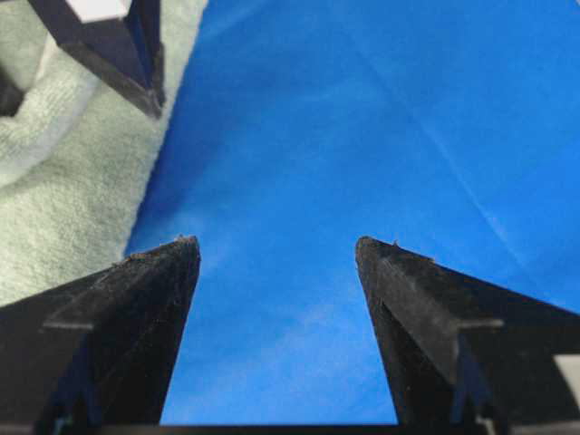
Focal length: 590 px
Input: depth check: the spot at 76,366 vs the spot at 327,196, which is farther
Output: spot at 327,196
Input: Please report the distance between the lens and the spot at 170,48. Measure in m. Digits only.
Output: 0.318
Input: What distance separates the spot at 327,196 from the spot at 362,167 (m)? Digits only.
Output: 0.028
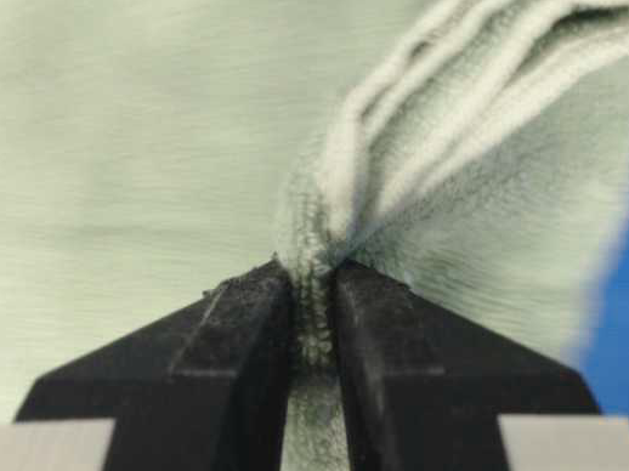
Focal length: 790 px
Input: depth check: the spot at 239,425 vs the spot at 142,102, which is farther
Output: spot at 142,102
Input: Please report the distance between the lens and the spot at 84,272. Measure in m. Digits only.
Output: 0.229
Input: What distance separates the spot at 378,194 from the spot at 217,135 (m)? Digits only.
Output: 0.083
